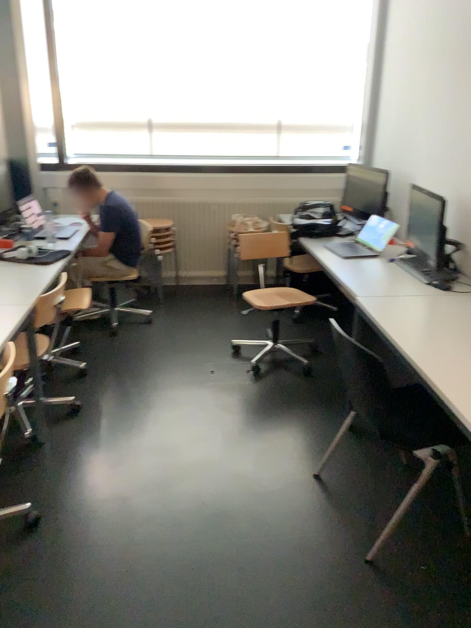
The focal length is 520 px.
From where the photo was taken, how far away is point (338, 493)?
2.29 metres

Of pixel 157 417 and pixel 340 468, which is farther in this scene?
pixel 157 417

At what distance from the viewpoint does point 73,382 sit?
3.15m

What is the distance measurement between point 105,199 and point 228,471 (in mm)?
2178

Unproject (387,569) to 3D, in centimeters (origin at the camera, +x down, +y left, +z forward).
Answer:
(96, -56, 192)

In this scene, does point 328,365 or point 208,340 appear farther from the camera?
point 208,340

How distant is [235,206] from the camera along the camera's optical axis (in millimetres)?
4785

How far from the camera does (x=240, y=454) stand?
2.57 meters

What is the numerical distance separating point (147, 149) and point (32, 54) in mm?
1216

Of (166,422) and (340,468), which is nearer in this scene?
(340,468)

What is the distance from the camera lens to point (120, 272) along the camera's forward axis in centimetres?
382

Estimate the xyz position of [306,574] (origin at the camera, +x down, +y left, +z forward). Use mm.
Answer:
(970, -262, 1899)

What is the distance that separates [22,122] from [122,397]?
8.17 feet

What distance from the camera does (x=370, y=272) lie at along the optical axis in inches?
117

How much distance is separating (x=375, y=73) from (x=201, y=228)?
197 centimetres

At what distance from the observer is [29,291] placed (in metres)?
2.48

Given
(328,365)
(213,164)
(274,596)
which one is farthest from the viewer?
(213,164)

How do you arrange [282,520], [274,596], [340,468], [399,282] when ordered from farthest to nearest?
[399,282] → [340,468] → [282,520] → [274,596]

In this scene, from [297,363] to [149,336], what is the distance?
1133mm

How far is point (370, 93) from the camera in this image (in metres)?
4.45

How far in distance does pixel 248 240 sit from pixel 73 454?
71.1 inches

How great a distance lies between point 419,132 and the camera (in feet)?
11.4

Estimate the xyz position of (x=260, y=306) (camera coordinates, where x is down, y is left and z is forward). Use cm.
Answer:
(0, -16, 329)
